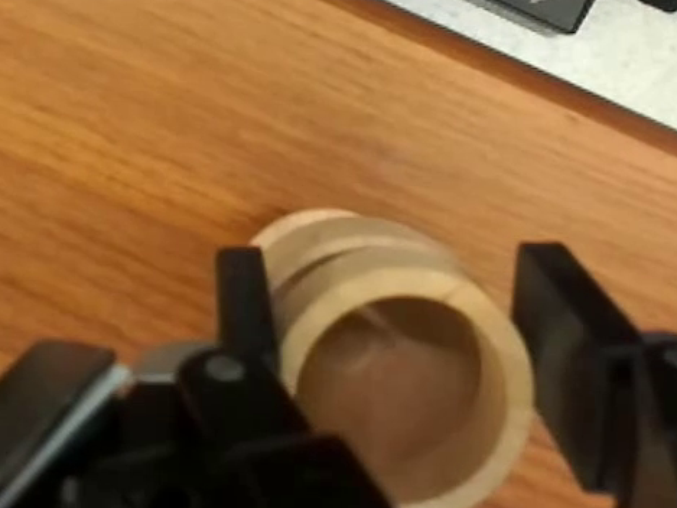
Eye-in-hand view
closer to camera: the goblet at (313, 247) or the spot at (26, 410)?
The spot at (26, 410)

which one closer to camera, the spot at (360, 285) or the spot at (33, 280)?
The spot at (360, 285)

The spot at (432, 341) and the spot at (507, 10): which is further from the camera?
The spot at (507, 10)

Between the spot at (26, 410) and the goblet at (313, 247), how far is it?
3.2 in

